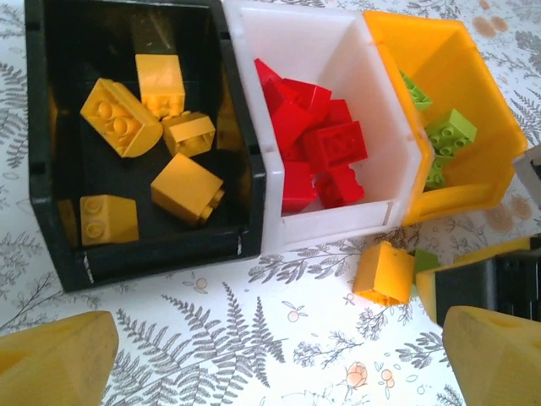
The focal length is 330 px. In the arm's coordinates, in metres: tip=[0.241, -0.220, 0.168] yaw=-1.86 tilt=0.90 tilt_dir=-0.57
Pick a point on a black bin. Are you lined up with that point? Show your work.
Black bin: at (51, 211)
Going straight down, the gripper lands at: (209, 336)
Gap right in the picture ≈ -0.090 m
Gap up in the picture ≈ 0.056 m
Picture right, in the arm's axes = (cos(yaw), sin(yaw)) = (cos(-1.86), sin(-1.86)) = (-0.285, -0.958)
Picture up, in the arm's axes = (-sin(yaw), cos(yaw)) = (0.958, -0.285)
Move = gap right × picture right + gap up × picture up = -0.090 × (-0.285, -0.958) + 0.056 × (0.958, -0.285) = (0.079, 0.070) m
New position = tip + move = (0.241, -0.220) + (0.079, 0.070) = (0.320, -0.150) m
Distance to move = √(0.079² + 0.070²) = 0.106 m
Lined up (within 0.02 m)? 0.106 ≥ 0.02, so no
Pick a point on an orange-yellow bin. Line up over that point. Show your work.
Orange-yellow bin: at (474, 127)
Going straight down, the gripper lands at: (209, 336)
Gap right in the picture ≈ 0.234 m
Gap up in the picture ≈ 0.182 m
Picture right, in the arm's axes = (cos(yaw), sin(yaw)) = (cos(-1.86), sin(-1.86)) = (-0.285, -0.958)
Picture up, in the arm's axes = (-sin(yaw), cos(yaw)) = (0.958, -0.285)
Move = gap right × picture right + gap up × picture up = 0.234 × (-0.285, -0.958) + 0.182 × (0.958, -0.285) = (0.108, -0.276) m
New position = tip + move = (0.241, -0.220) + (0.108, -0.276) = (0.349, -0.496) m
Distance to move = √(0.108² + (-0.276)²) = 0.296 m
Lined up before moving (within 0.02 m)? 0.296 ≥ 0.02, so no
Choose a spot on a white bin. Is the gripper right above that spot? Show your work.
White bin: at (398, 182)
Going straight down, the gripper lands at: (209, 336)
Gap right in the picture ≈ 0.128 m
Gap up in the picture ≈ 0.106 m
Picture right, in the arm's axes = (cos(yaw), sin(yaw)) = (cos(-1.86), sin(-1.86)) = (-0.285, -0.958)
Picture up, in the arm's axes = (-sin(yaw), cos(yaw)) = (0.958, -0.285)
Move = gap right × picture right + gap up × picture up = 0.128 × (-0.285, -0.958) + 0.106 × (0.958, -0.285) = (0.065, -0.153) m
New position = tip + move = (0.241, -0.220) + (0.065, -0.153) = (0.306, -0.373) m
Distance to move = √(0.065² + (-0.153)²) = 0.166 m
Lined up (within 0.02 m)? 0.166 ≥ 0.02, so no
